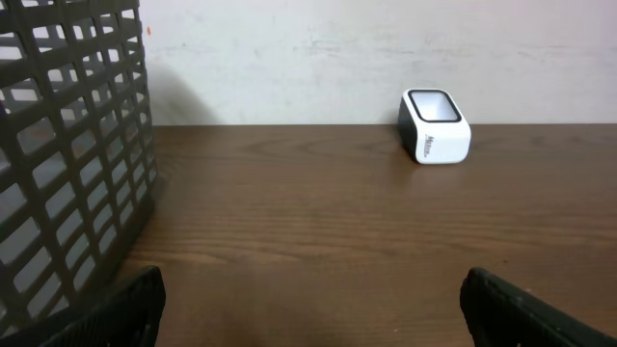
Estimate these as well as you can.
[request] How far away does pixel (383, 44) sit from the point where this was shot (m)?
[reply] 0.549
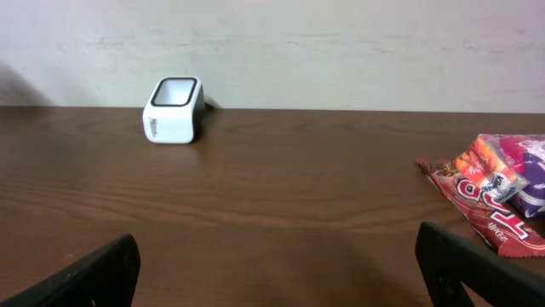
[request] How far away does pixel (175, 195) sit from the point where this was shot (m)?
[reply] 0.374
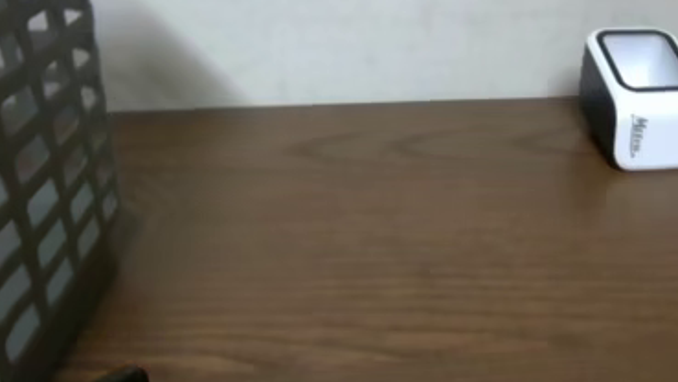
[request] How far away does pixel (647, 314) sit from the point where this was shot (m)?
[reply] 0.332
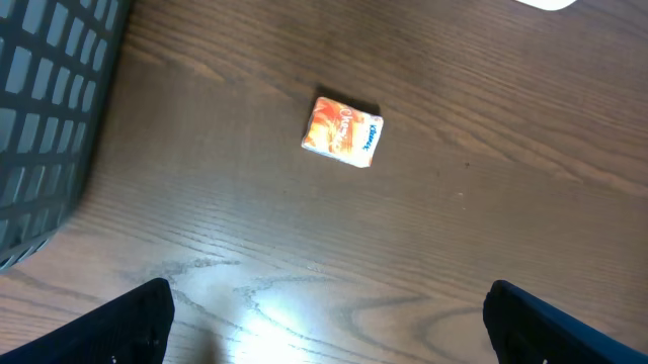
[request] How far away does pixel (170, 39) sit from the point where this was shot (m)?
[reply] 0.335
